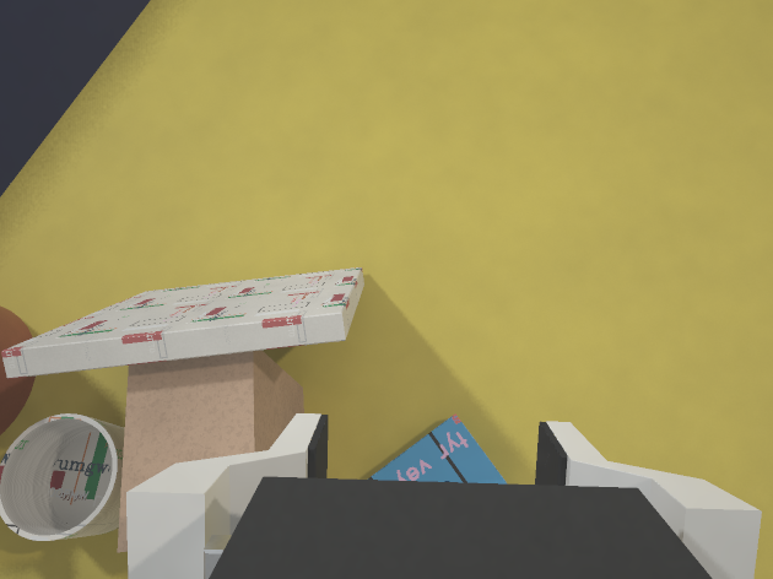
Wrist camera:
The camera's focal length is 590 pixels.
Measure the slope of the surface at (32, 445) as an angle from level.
89 deg.

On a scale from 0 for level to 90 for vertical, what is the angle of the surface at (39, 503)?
89 deg.

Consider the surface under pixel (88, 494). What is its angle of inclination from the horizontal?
0 deg.

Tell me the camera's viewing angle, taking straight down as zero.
20 deg.

